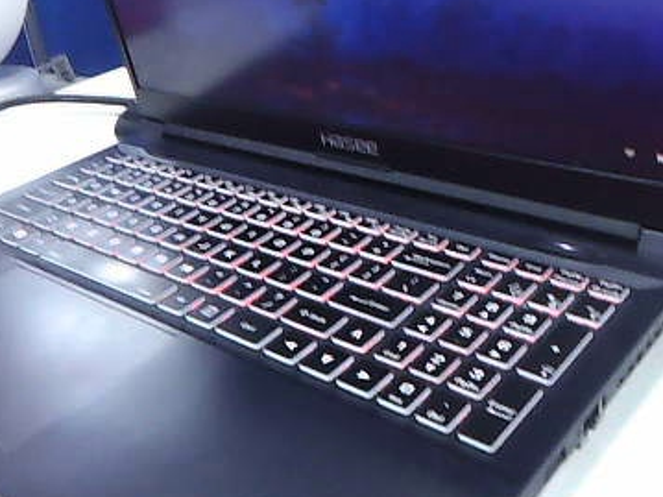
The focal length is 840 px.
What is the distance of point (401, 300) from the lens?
1.110 ft

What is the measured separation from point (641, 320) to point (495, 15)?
5.22 inches

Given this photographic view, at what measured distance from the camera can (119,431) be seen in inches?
11.48

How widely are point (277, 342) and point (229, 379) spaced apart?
0.025 metres

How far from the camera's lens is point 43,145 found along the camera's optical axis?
60.7 cm

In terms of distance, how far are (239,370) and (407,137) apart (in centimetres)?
15.1

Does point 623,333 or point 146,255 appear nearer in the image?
point 623,333

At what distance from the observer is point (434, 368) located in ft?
0.973

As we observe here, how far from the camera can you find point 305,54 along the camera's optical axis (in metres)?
0.418

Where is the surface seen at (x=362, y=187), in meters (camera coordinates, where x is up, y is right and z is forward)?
(0.031, 0.016, 0.430)

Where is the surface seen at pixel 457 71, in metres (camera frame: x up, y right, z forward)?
(0.078, 0.055, 0.363)

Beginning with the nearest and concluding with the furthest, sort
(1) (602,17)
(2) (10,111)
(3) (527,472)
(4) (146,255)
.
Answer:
1. (3) (527,472)
2. (1) (602,17)
3. (4) (146,255)
4. (2) (10,111)

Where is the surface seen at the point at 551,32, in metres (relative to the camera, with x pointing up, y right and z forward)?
(0.085, 0.086, 0.324)

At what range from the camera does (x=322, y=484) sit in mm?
257

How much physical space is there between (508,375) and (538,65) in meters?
0.128

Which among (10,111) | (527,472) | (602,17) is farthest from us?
(10,111)

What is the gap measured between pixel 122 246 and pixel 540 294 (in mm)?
200

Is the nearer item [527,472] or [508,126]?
[527,472]

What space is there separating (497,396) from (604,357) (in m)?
0.043

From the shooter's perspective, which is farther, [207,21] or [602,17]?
[207,21]

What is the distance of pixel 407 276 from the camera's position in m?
0.351

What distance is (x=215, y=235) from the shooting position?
16.06 inches

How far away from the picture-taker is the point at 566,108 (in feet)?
1.108
